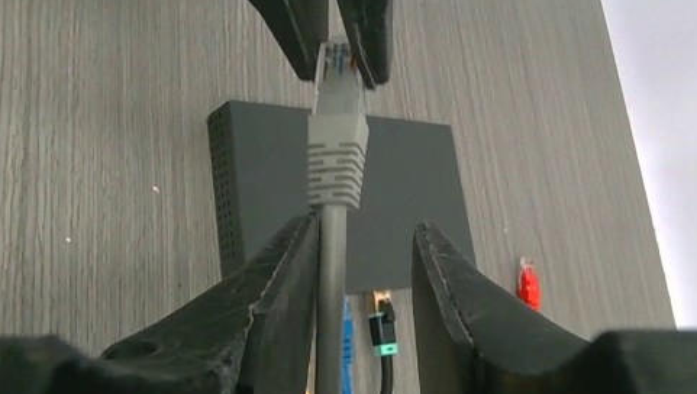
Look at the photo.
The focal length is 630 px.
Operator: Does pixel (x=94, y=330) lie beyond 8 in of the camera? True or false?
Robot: True
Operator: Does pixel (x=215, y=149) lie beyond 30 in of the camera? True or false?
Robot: False
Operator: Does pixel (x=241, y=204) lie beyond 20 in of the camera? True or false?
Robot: False
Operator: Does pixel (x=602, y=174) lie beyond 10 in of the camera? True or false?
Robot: True
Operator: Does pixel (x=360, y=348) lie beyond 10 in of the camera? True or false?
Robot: True
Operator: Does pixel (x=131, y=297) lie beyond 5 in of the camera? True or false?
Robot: True
